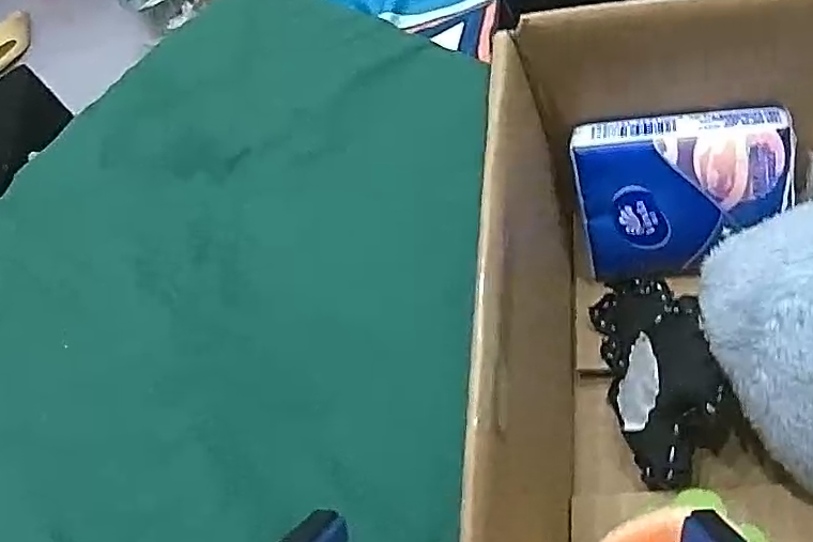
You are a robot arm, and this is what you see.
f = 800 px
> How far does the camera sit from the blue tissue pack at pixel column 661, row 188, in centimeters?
Roughly 25.0 cm from the viewpoint.
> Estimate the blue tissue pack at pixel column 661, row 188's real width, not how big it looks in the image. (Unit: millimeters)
It's about 71 mm across.
